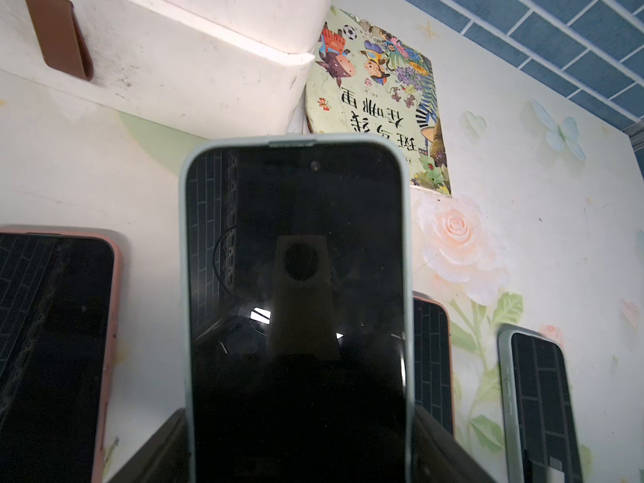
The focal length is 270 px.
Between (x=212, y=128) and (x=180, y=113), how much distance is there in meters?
0.022

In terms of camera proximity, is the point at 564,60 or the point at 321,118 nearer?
the point at 321,118

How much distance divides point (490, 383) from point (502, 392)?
0.036ft

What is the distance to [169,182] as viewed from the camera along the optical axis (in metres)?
0.181

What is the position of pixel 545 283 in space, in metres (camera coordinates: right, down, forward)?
(0.249, 0.045, 0.326)

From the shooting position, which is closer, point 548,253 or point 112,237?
point 112,237

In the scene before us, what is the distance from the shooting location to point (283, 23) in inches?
5.73

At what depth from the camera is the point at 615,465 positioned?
0.281m

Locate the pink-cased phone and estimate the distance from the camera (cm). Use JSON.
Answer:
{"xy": [21, 334], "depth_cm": 12.0}

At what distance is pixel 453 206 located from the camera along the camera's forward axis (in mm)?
300

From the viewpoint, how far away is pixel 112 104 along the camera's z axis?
0.178 m

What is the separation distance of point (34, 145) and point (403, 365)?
0.231 metres

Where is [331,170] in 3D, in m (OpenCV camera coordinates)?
(0.002, -0.019, 0.081)

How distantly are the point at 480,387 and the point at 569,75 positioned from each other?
542mm

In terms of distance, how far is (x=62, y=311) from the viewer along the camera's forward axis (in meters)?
0.131

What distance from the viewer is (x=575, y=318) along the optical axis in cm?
32.8

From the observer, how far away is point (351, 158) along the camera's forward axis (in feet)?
0.266

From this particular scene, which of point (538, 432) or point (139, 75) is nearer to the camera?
point (139, 75)

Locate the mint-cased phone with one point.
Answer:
(293, 293)
